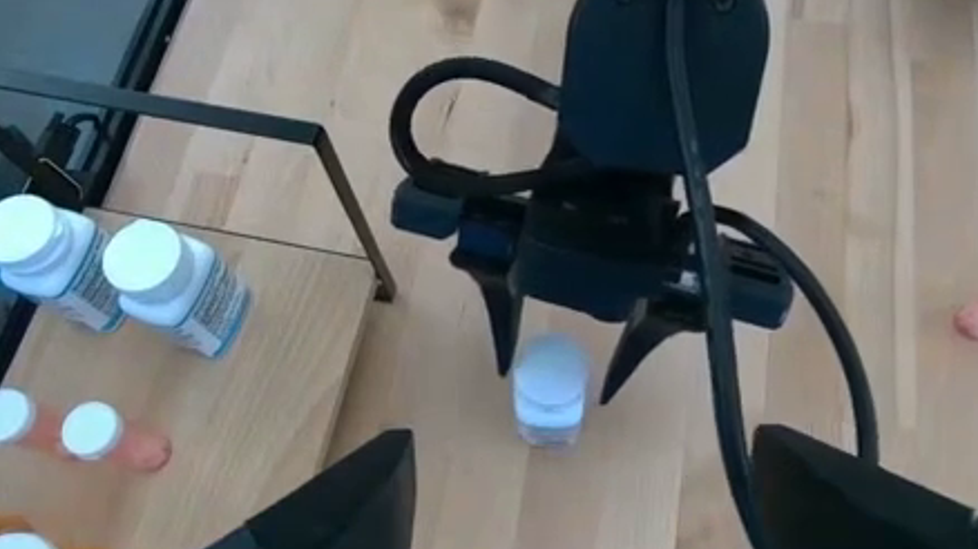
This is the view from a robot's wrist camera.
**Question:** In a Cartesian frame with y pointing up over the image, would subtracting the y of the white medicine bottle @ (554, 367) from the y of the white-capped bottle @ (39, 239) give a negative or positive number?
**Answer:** Positive.

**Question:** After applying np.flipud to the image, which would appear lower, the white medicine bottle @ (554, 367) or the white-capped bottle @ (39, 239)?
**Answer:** The white-capped bottle.

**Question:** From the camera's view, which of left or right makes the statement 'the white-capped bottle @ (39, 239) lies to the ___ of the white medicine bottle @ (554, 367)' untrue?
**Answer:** Right.

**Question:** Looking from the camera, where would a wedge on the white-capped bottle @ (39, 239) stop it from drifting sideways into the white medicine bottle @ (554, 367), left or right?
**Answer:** Right.

